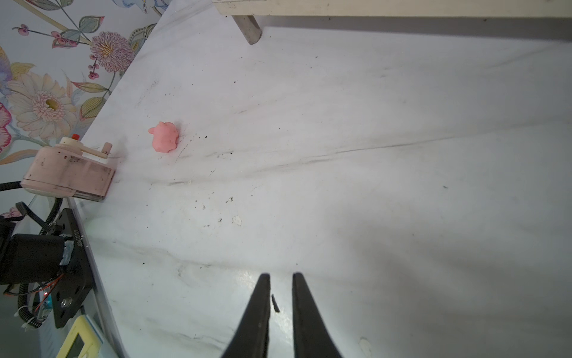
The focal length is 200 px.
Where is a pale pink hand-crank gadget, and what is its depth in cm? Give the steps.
Location: (62, 174)
Edges: (63, 197), (77, 136)
Span in the image = sqrt((77 - 63)^2 + (197 - 136)^2) = 63 px
Actual span: about 9.2 cm
Depth = focal length * actual span / span in the image = 200 * 9.2 / 63 = 29.2 cm
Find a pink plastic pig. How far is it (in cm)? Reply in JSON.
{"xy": [165, 134], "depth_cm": 28.3}
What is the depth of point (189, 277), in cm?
21.0
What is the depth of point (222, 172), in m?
0.237
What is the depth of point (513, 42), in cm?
14.7
